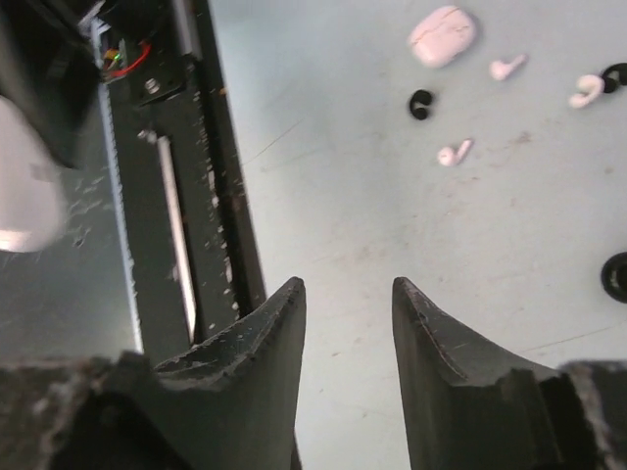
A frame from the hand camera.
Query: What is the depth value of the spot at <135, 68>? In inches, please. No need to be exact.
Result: approx. 20 inches
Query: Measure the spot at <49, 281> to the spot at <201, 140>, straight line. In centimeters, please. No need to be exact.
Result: approx. 25 centimeters
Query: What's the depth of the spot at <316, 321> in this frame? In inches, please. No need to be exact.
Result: approx. 16 inches
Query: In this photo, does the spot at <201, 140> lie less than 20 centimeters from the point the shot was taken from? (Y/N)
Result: N
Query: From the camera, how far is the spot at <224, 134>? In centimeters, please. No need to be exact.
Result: approx. 46 centimeters
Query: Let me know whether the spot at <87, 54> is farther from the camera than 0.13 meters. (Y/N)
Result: Y
